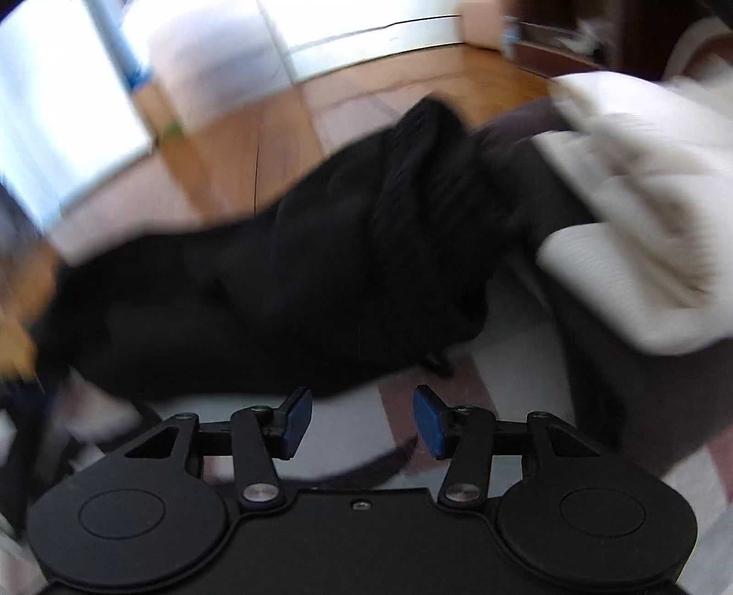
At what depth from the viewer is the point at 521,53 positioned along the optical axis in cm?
63.2

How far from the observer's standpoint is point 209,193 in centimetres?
59.7

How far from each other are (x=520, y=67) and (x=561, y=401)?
0.957 meters

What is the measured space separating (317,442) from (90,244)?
0.904m

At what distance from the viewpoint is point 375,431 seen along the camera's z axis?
23.5 cm

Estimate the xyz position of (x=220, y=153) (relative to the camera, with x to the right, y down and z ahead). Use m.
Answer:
(-0.365, -0.437, 0.752)

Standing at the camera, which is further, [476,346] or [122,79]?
[122,79]

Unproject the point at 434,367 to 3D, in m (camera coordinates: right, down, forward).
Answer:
(0.056, 0.035, 0.249)

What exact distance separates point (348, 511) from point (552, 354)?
226 millimetres

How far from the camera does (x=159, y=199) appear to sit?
2.245ft

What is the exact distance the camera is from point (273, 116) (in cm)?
83.6

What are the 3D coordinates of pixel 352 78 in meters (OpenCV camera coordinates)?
(-0.028, -0.823, 0.934)

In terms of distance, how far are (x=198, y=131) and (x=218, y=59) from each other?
302mm

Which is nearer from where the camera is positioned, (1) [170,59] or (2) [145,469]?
(2) [145,469]

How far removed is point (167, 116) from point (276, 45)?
1.795 ft

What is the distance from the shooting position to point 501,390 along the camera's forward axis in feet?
0.740

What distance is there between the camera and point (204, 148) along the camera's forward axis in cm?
83.7

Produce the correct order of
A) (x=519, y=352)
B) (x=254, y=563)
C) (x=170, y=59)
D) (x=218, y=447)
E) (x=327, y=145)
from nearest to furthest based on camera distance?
1. (x=254, y=563)
2. (x=218, y=447)
3. (x=519, y=352)
4. (x=327, y=145)
5. (x=170, y=59)

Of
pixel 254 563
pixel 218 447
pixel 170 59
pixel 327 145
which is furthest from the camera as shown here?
pixel 170 59

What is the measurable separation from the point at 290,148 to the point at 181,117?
83.9 cm

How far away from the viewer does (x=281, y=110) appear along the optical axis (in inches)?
33.91

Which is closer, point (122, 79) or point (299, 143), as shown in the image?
point (299, 143)

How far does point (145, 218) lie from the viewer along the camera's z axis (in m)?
0.641
